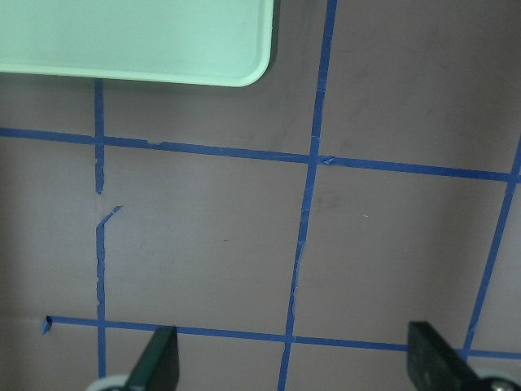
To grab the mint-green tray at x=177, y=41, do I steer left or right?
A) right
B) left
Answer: B)
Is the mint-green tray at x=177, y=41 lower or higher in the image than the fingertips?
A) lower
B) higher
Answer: B)
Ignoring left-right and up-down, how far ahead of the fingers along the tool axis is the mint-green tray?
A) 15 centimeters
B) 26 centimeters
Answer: B)
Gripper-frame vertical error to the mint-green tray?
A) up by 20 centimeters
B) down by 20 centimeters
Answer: A)
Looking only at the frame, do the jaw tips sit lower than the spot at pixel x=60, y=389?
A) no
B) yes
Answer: A)
